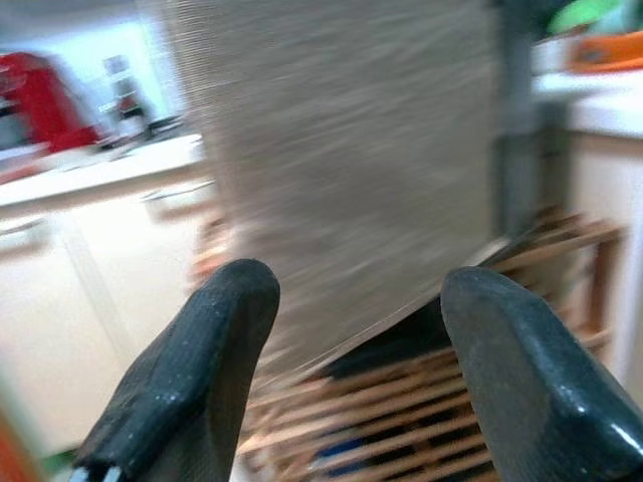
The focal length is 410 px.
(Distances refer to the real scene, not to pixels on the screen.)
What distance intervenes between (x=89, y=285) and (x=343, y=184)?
835 mm

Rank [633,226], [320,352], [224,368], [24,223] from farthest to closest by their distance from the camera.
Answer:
[24,223] > [633,226] > [320,352] > [224,368]

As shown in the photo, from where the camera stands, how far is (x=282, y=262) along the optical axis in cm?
36.9

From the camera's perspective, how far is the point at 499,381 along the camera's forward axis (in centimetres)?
7.4

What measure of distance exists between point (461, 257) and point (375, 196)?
148mm

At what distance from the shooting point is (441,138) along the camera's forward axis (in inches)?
16.03

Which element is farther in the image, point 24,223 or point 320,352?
point 24,223

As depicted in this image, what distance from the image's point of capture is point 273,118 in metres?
0.336

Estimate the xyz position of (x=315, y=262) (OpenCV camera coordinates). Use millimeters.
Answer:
(-6, 18, 383)

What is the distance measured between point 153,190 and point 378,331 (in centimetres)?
68.1

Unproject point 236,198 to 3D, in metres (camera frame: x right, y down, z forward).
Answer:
(-0.073, -0.038, 0.347)

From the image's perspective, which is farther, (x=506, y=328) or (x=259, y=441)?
(x=259, y=441)

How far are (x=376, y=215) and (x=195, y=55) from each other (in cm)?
21.0

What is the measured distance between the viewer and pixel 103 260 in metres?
0.949

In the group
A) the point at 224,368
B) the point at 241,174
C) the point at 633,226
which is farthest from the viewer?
the point at 633,226

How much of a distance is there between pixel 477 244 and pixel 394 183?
0.154 meters

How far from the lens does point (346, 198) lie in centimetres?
38.0

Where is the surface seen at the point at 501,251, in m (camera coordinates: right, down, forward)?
(0.232, 0.011, 0.525)

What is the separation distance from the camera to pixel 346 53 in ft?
1.115

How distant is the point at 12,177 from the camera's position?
878 millimetres

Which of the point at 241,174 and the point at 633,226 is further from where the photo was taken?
the point at 633,226

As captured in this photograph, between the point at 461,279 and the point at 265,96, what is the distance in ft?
0.904

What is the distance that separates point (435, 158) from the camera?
16.20 inches
